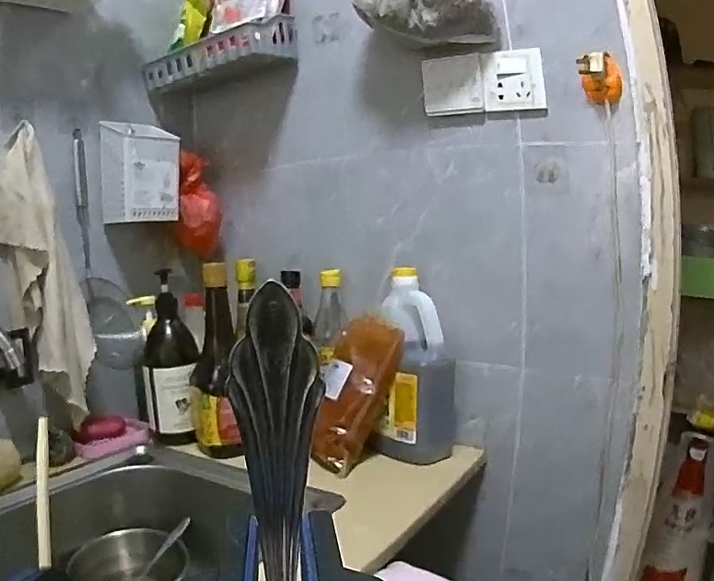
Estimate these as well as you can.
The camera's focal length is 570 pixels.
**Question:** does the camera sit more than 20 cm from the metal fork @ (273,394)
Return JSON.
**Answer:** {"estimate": false}

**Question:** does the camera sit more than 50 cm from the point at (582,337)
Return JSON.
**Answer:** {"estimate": true}

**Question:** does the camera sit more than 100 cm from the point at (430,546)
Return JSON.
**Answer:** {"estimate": false}

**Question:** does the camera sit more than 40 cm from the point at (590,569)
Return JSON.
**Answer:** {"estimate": true}

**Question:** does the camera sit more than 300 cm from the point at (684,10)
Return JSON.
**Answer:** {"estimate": false}

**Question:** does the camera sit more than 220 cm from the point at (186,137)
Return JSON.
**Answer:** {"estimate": false}

